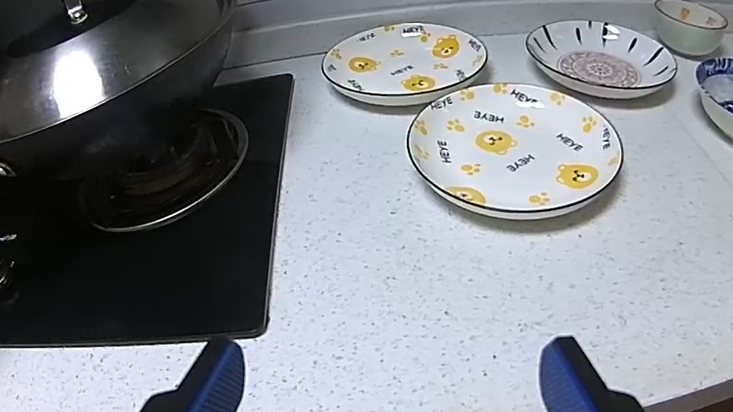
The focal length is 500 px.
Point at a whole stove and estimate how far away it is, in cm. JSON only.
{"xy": [156, 249], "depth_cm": 42.6}
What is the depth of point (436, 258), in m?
0.40
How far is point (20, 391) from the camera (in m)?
0.32
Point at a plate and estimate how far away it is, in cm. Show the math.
Position in the image: (503, 149)
Edges: (407, 144), (622, 158)
Size in the image = √((622 − 407)² + (158 − 144)²) = 215 px
Physical size ≈ 20.8 cm
Depth = focal length × physical size / size in the image = 500 × 20.8 / 215 = 48.4 cm
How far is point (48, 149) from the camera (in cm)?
33.1
